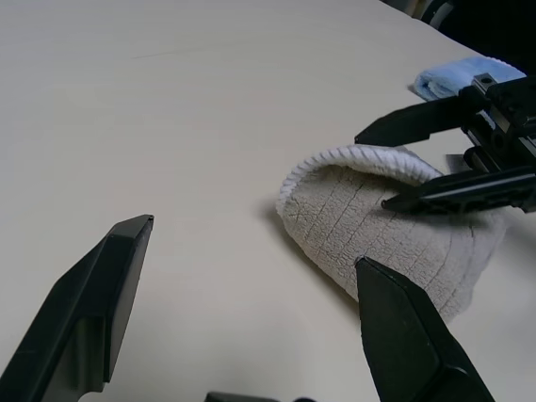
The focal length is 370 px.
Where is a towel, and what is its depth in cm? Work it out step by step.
Location: (332, 195)
Endpoints: (296, 166), (473, 286)
Size in pixels = sqrt((473 - 296)^2 + (286 - 166)^2) = 214 px
True size: about 11.8 cm
Depth = focal length * true size / size in pixels = 370 * 11.8 / 214 = 20.4 cm
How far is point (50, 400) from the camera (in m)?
0.065
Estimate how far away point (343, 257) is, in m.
0.226
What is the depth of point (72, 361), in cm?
7.4
